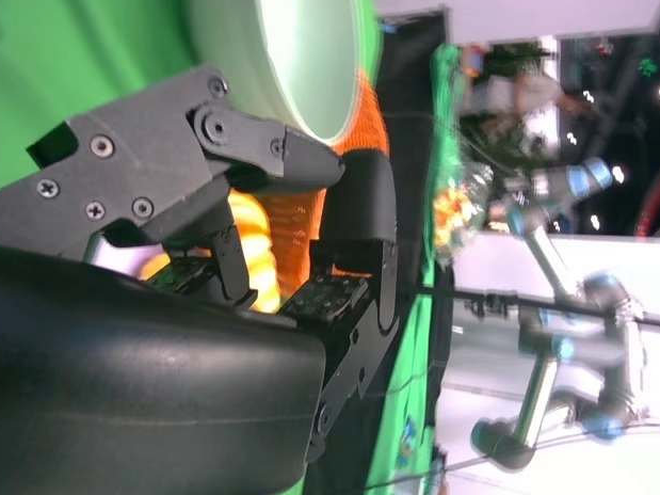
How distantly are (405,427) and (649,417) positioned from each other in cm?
109.5

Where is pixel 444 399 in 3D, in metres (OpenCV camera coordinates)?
(0.486, 0.648, 1.759)

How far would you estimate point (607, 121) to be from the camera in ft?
14.474

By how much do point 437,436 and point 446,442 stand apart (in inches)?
1.51

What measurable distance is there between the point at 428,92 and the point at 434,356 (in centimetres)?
74.5

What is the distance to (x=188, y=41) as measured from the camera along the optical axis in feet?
1.059

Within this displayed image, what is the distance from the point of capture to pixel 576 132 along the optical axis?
453.4 centimetres

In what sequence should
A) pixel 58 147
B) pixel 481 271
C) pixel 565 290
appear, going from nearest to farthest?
pixel 58 147
pixel 565 290
pixel 481 271

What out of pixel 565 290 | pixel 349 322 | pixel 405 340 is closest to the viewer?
pixel 349 322

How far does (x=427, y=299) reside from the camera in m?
1.054

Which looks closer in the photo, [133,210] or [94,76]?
[133,210]

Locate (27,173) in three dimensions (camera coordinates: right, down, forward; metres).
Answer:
(-0.157, -0.038, 0.213)

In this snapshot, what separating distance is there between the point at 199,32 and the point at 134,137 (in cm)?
25.4

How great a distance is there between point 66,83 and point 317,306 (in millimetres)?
205

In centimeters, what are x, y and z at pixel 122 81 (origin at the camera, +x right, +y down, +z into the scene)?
(-13.5, -10.8, 26.7)

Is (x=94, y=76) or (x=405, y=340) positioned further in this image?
(x=405, y=340)

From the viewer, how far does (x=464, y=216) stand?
1.053m

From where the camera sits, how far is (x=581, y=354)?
1493mm

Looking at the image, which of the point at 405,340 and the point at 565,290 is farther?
the point at 565,290

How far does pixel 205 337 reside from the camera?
0.077m

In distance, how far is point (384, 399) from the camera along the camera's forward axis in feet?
2.786

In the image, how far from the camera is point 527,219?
1537 mm
